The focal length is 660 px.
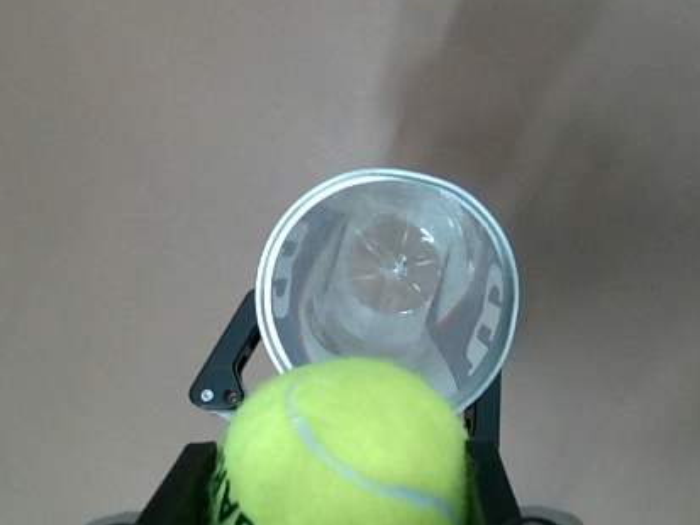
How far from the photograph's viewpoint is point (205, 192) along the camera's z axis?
490 millimetres

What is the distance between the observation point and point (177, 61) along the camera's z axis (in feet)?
1.422

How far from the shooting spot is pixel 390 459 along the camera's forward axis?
0.453 feet

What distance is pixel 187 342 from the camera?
1.942 feet

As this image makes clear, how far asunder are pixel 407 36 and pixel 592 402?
31.1cm

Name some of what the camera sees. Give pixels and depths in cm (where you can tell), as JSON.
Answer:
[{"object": "tennis ball", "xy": [344, 500], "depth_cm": 13.2}, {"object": "clear plastic ball can", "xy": [388, 281]}]

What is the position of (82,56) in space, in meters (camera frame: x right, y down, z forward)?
(-0.184, -0.142, 0.451)

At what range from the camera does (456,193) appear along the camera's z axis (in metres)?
0.236

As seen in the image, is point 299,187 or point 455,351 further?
point 299,187

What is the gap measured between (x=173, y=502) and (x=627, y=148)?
1.123ft

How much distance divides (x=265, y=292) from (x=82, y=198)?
1.185 feet

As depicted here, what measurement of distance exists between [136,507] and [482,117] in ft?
2.059

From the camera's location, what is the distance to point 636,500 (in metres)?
0.550

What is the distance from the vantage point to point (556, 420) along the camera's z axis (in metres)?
0.523

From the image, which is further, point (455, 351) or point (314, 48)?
point (314, 48)

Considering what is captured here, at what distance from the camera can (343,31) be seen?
39.1 cm

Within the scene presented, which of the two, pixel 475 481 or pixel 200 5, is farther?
pixel 200 5

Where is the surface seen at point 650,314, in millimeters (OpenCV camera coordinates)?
(207, 36, 444)
